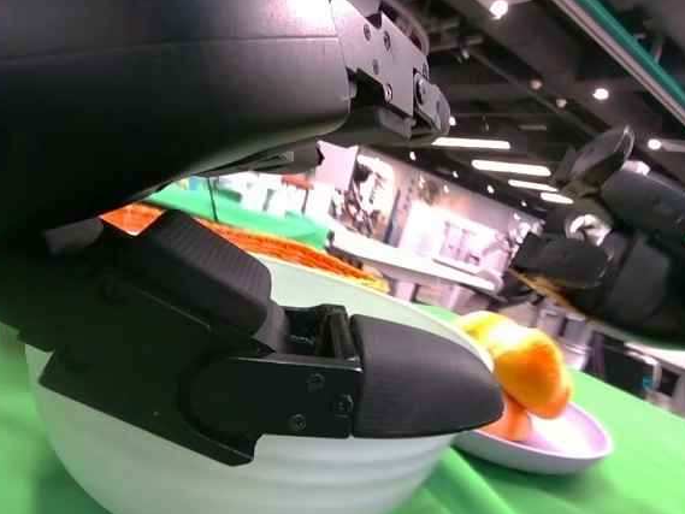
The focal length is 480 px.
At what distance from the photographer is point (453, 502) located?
25.0 cm

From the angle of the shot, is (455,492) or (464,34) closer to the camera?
(455,492)

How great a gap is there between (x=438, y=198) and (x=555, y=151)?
1.638 m

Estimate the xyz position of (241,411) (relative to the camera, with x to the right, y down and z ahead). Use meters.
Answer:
(-0.018, 0.027, 0.084)

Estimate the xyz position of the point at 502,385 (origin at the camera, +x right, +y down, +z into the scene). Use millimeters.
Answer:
(118, 94, 341)

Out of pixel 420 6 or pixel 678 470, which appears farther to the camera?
pixel 420 6

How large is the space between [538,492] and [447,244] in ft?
19.141

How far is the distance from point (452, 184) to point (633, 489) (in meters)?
5.773

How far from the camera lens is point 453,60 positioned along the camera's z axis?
204.24 inches

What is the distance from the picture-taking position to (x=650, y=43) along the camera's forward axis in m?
4.095

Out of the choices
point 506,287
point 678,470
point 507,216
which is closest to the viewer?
point 678,470

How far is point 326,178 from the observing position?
5.025 feet

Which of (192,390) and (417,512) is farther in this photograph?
(417,512)

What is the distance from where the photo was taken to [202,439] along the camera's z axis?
0.279 ft

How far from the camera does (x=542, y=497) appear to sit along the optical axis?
0.292 meters

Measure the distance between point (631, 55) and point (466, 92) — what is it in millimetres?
1785

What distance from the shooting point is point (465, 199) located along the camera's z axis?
19.435 ft

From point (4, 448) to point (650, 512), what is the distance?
0.383 meters

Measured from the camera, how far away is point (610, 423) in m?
0.487

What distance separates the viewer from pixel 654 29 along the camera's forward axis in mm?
3885

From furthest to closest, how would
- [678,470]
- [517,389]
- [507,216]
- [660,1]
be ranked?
[507,216] > [660,1] > [678,470] > [517,389]

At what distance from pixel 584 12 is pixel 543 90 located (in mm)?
1384

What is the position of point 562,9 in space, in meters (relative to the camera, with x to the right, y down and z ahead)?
(1.749, -1.971, 3.592)
